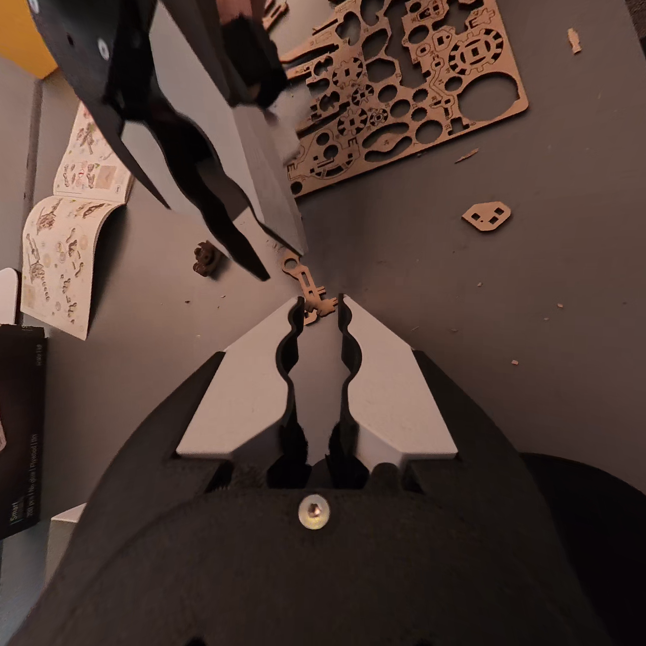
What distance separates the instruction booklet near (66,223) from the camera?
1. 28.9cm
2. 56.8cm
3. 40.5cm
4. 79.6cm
1. 28.9cm
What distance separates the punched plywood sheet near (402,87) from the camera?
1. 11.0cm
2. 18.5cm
2. 18.5cm
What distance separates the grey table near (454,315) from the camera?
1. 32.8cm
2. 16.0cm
2. 16.0cm
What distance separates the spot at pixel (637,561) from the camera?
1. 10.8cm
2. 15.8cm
1. 10.8cm
